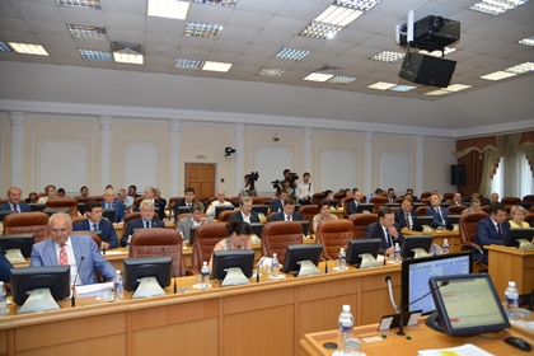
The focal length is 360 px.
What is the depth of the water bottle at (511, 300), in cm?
194.0
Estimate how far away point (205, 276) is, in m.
3.01
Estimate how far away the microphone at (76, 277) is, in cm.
242.0
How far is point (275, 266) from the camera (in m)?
3.34
